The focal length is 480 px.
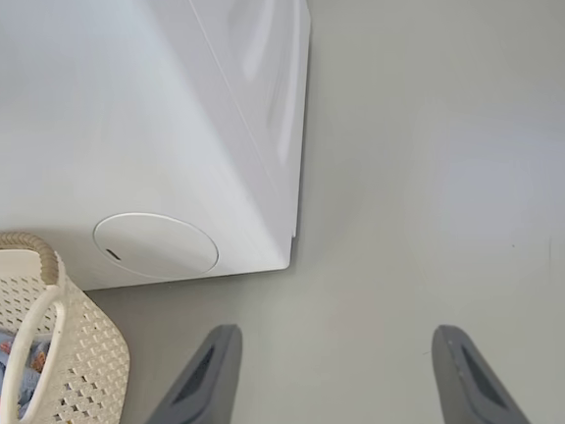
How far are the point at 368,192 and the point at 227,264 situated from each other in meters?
0.17

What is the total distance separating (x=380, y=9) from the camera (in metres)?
0.71

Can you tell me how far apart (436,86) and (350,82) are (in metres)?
0.11

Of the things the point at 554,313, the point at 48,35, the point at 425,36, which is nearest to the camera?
the point at 48,35

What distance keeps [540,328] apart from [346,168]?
0.876 ft

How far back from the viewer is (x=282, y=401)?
1.338ft

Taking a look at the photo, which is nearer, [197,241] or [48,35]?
[48,35]

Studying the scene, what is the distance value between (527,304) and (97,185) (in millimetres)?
364

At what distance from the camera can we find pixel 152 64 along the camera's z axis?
0.956 ft

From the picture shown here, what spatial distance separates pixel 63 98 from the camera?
0.32 metres

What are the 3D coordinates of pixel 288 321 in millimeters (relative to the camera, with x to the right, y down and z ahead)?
(7, 105, 456)

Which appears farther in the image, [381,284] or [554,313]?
[381,284]

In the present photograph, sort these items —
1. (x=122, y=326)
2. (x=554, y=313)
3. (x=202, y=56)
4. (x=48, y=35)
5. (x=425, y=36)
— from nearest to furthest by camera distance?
1. (x=48, y=35)
2. (x=202, y=56)
3. (x=554, y=313)
4. (x=122, y=326)
5. (x=425, y=36)

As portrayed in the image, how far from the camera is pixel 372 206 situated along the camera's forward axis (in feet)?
1.67

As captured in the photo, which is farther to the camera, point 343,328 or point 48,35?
point 343,328

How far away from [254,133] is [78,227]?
0.566ft

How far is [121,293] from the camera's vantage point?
542mm

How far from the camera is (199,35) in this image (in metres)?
0.32

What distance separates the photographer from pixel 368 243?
0.48 m

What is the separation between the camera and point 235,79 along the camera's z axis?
378mm

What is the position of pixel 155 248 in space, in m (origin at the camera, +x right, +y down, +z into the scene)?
(-0.116, 0.035, 0.455)

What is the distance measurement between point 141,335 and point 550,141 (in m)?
0.47

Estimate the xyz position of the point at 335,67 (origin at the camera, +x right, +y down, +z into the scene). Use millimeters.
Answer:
(73, -192, 662)
